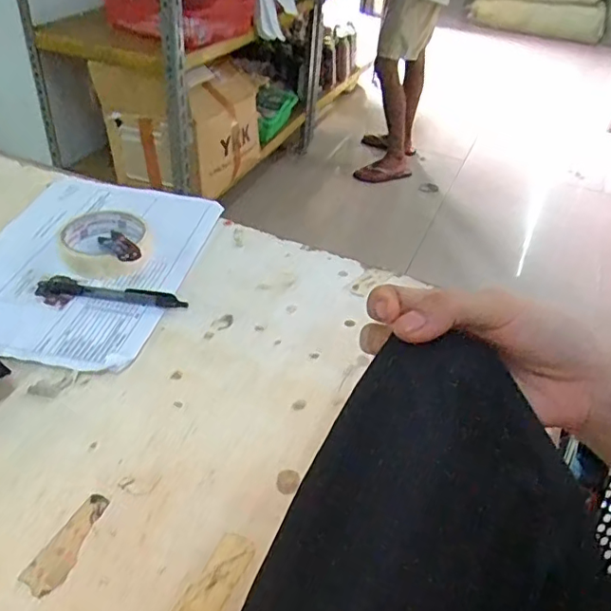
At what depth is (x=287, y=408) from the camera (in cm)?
44.8

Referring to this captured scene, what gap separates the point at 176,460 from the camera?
0.40 meters

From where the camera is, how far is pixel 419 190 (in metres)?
2.17

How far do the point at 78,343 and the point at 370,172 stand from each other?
1731 millimetres

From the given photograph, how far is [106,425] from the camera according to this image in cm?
42.3

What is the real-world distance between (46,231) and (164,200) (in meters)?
0.13

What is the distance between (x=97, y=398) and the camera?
44.1 cm

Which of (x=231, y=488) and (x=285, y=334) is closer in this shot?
(x=231, y=488)

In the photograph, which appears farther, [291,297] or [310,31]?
[310,31]

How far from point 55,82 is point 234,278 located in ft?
4.56

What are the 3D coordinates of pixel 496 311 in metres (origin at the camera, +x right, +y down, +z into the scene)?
(0.093, 0.003, 0.277)

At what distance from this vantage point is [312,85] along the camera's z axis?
2236 millimetres

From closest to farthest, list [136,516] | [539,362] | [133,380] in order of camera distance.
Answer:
[539,362] → [136,516] → [133,380]

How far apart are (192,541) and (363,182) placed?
1.89 meters

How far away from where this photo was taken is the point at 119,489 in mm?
387

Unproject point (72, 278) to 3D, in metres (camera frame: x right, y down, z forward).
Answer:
(-0.224, -0.026, 0.547)

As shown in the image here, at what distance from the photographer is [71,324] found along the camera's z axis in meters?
0.50

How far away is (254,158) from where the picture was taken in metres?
1.90

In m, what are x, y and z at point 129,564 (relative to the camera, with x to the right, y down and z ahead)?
(-0.107, 0.158, 0.348)

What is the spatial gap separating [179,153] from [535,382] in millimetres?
1462

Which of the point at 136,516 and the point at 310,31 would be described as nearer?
the point at 136,516

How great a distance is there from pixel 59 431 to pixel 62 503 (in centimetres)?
5.9

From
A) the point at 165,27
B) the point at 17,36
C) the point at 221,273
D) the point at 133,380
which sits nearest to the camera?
the point at 133,380
